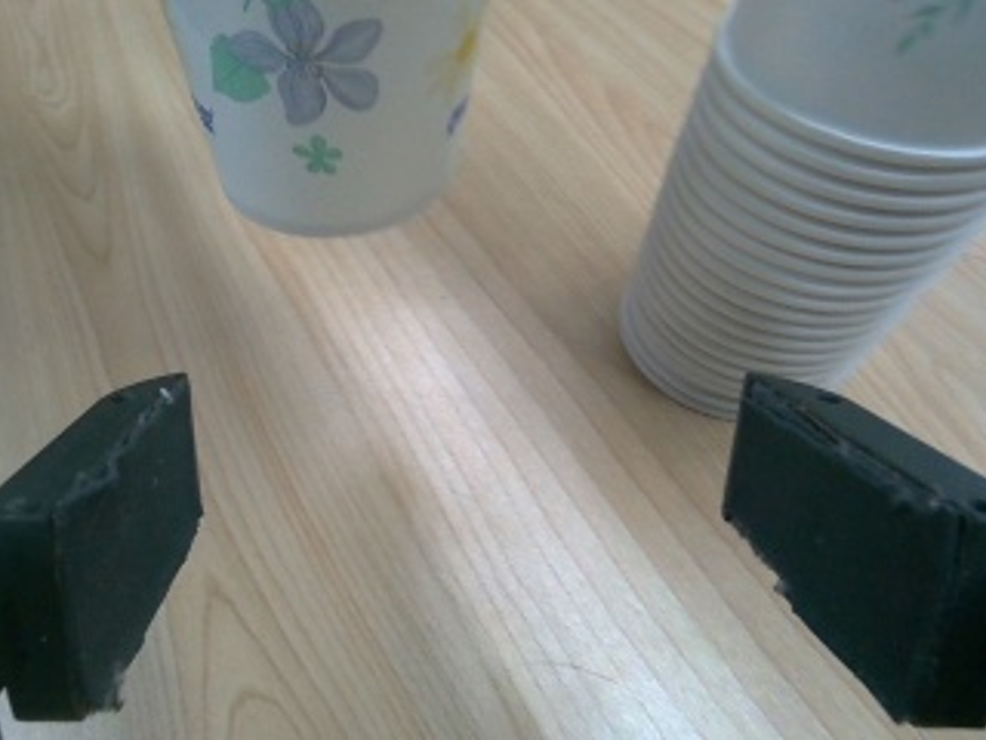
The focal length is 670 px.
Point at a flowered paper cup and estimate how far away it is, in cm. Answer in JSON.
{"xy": [328, 78], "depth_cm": 11.0}
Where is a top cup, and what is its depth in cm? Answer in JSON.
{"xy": [919, 75], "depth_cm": 11.8}
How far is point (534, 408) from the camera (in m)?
0.212
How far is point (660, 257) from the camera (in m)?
0.190
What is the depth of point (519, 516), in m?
0.192
